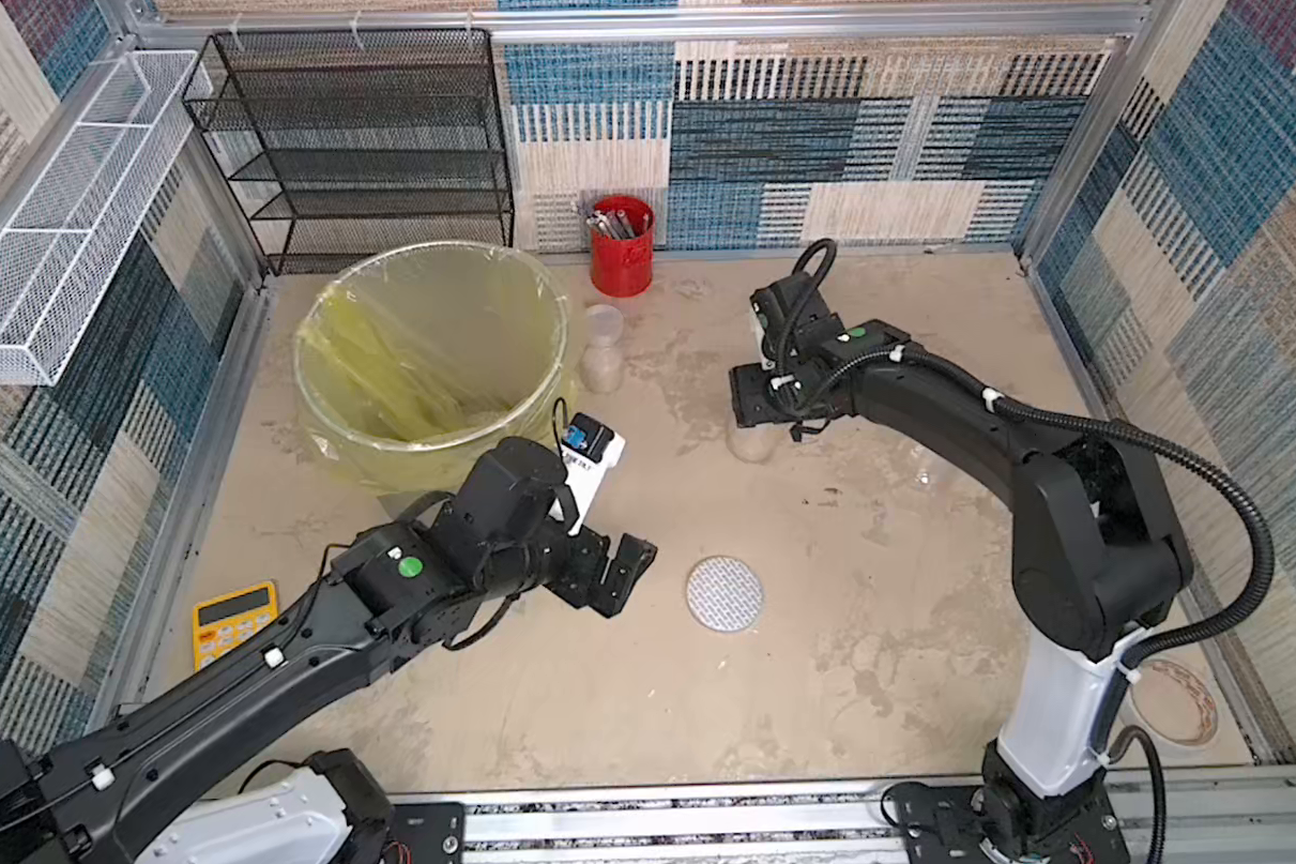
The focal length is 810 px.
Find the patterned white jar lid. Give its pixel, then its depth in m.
(723, 593), 0.893 m
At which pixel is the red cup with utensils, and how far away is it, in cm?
(621, 227), 105.8 cm
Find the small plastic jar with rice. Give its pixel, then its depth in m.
(600, 366), 1.042 m
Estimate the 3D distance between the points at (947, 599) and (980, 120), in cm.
63.1
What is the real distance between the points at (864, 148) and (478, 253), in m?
0.59
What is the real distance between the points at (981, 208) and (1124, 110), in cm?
22.5
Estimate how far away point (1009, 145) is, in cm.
113.1
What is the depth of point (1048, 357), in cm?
112.8
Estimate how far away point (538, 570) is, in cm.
63.2
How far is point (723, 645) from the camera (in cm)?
86.9
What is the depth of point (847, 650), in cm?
86.7
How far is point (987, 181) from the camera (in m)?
1.18
